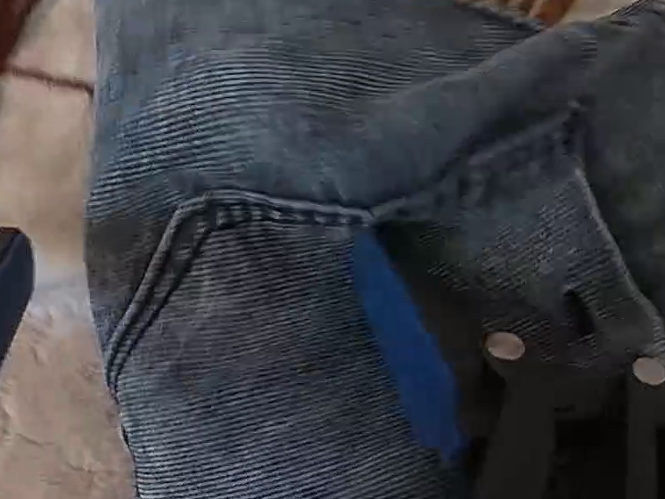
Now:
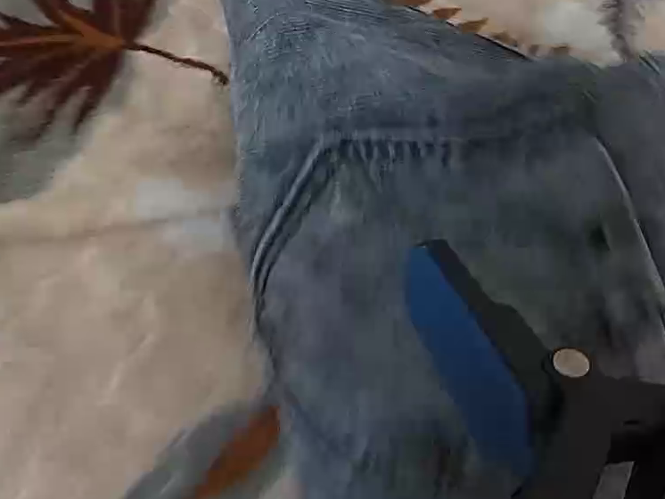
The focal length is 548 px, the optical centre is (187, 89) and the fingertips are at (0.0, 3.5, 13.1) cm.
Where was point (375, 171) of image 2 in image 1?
[257, 240]
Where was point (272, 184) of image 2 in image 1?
[122, 264]
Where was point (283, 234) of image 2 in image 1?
[136, 332]
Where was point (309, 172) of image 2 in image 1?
[167, 249]
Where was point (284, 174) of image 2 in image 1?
[137, 251]
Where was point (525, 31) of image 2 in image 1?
out of view
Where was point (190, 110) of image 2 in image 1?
[63, 144]
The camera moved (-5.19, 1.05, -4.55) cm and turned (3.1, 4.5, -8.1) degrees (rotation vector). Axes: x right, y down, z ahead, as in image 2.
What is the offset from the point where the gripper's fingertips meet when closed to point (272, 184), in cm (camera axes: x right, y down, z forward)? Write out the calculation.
In image 1: (122, 264)
Lens distortion: small
Corrected for the turn = (122, 264) rotated by (-3.1, -4.5, 8.1) degrees = (49, 286)
Shift in x = 49 - 272 = -223 px
Pixels from centre = 49 - 187 = -138 px
Depth = (focal length * move right - pixels from centre * move ahead) / shift = (548 * (-5.19) - (-138) * (-4.55)) / (-223) = (-2844.12 - 627.9) / (-223) = -3472.02 / (-223) = 15.6 cm
Right of the camera = (x - centre x) * depth / focal length = (272 - 187) * 15.6 / 548 = 2.4 cm
Down from the camera = (y - centre y) * depth / focal length = (184 - 89) * 15.6 / 548 = 2.7 cm
From the fingertips = (right, down, depth) - fingertips = (2.4, 2.7, 15.6) - (0.0, 3.5, 13.1) = (2.4, -0.8, 2.5) cm
Would the fingertips close on that exact spot? no
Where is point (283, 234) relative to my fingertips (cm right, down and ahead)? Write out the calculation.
In image 1: (136, 332)
Lens distortion: noticeable, but triangulation still works here
Corrected for the turn = (136, 332) rotated by (-3.1, -4.5, 8.1) degrees = (53, 359)
Shift in x = 53 - 283 = -230 px
Pixels from centre = 53 - 187 = -134 px
Depth = (focal length * move right - pixels from centre * move ahead) / shift = (548 * (-5.19) - (-134) * (-4.55)) / (-230) = (-2844.12 - 609.7) / (-230) = -3453.82 / (-230) = 15.0 cm
Right of the camera = (x - centre x) * depth / focal length = (283 - 187) * 15.0 / 548 = 2.6 cm
Down from the camera = (y - centre y) * depth / focal length = (234 - 89) * 15.0 / 548 = 4.0 cm
From the fingertips = (right, down, depth) - fingertips = (2.6, 4.0, 15.0) - (0.0, 3.5, 13.1) = (2.6, 0.5, 1.9) cm
Would the fingertips close on that exact spot? no
